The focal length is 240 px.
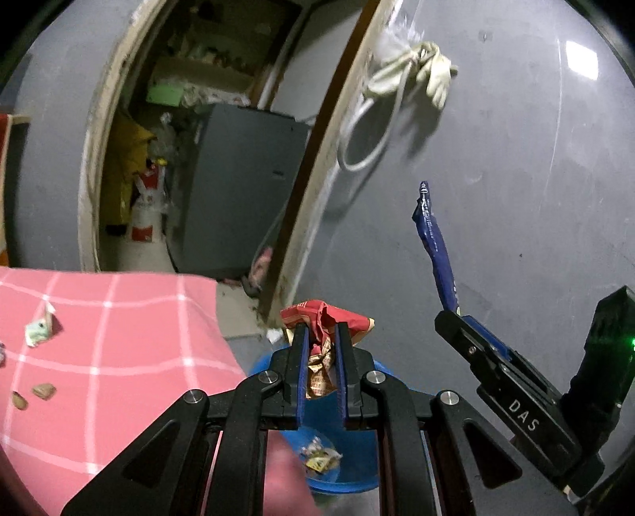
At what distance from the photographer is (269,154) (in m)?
1.000

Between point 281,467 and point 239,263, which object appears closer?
point 281,467

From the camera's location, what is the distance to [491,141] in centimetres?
45.7

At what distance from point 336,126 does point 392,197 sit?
0.992 ft

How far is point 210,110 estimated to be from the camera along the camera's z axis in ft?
2.431

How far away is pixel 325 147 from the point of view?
752 mm

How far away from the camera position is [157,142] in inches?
43.98

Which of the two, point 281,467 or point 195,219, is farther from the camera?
point 195,219

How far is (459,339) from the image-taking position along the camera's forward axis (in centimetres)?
13.2

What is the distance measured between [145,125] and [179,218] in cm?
81.9

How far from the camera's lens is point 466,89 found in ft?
1.560

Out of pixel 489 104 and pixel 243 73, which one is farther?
pixel 243 73

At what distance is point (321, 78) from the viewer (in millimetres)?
1025

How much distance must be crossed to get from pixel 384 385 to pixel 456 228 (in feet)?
2.030

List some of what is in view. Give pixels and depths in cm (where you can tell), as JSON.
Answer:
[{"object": "crumpled red wrapper", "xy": [329, 317], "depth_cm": 11.8}, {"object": "grey wall", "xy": [516, 198], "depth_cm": 43.1}, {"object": "looped white cord", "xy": [365, 131]}, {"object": "blue bucket", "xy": [357, 482]}, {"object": "worktop", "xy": [119, 325], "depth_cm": 20.1}, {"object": "small greenish paper scrap", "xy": [39, 331]}]

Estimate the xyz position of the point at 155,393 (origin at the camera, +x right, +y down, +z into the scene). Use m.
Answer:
(-0.141, 0.109, 0.154)

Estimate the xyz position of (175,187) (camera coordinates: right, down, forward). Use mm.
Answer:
(-795, -443, 1129)

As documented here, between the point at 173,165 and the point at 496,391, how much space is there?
1.661m
